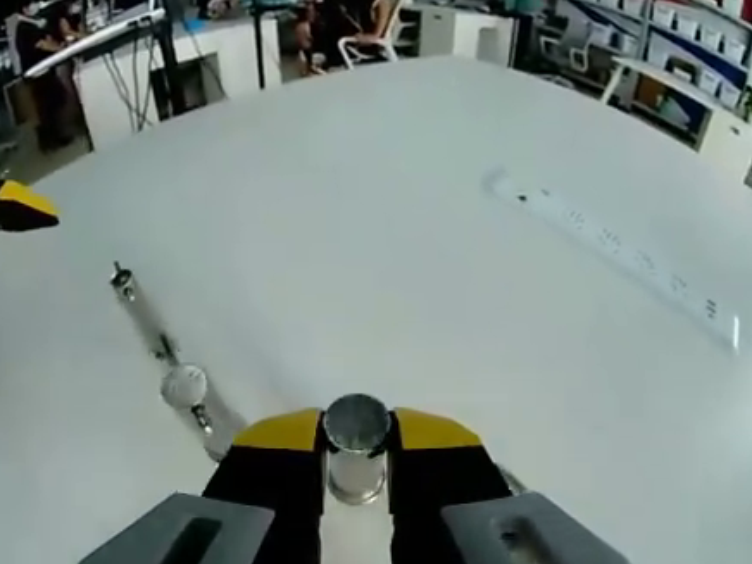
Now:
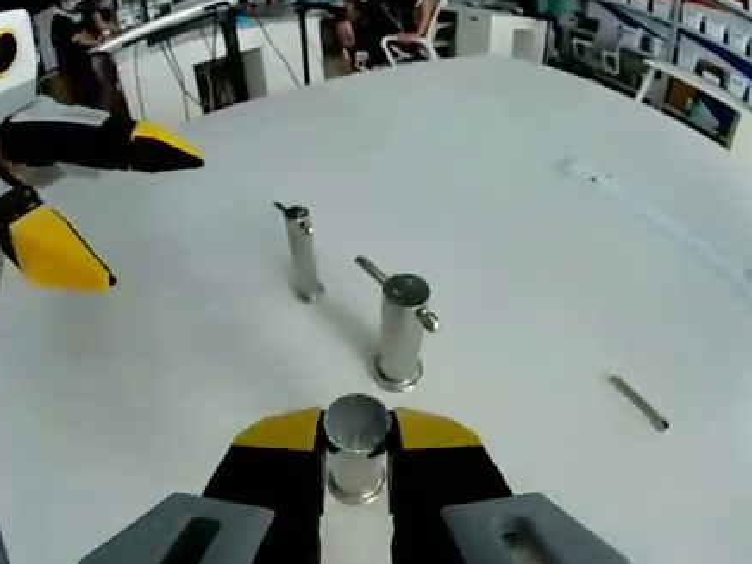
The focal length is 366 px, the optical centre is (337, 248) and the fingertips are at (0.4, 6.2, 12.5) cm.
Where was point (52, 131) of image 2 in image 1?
out of view
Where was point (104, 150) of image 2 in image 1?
out of view
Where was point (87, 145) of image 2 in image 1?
out of view
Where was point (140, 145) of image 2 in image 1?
[3, 207]
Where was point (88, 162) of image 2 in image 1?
out of view
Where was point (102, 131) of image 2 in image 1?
out of view
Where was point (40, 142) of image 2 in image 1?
out of view
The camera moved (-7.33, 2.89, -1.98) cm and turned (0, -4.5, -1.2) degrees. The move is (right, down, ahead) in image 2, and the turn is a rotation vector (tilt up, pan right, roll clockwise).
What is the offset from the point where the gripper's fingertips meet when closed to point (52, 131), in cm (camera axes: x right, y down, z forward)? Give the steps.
Match in image 1: out of view, so can't triangulate
Depth by eye ≈ 15.7 cm
Right of the camera ≈ -16.6 cm
Down from the camera ≈ -6.8 cm
Offset = (right, down, depth) - fingertips = (-16.6, -6.8, 15.7) - (0.4, 6.2, 12.5) = (-17.0, -13.0, 3.2) cm
Would closing now pinch that exact spot? no
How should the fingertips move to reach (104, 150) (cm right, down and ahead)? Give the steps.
Match in image 1: out of view, so can't triangulate
Depth by eye ≈ 17.7 cm
Right of the camera ≈ -13.6 cm
Down from the camera ≈ -5.7 cm
Offset = (right, down, depth) - fingertips = (-13.6, -5.7, 17.7) - (0.4, 6.2, 12.5) = (-14.0, -11.9, 5.2) cm
Would closing now pinch that exact spot? no
